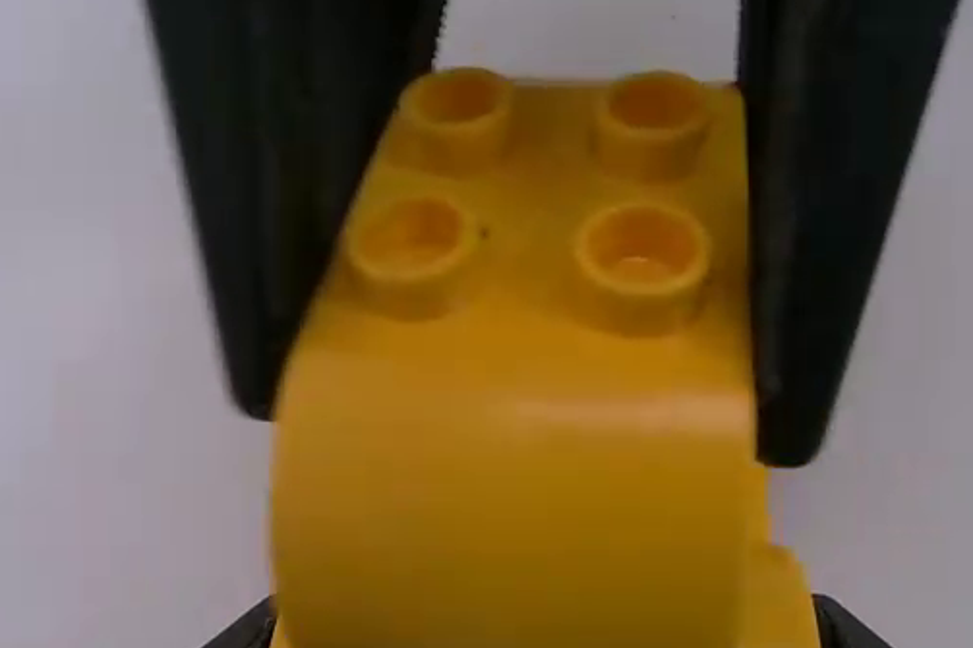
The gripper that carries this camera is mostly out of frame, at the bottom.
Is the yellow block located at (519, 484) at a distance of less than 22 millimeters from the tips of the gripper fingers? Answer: no
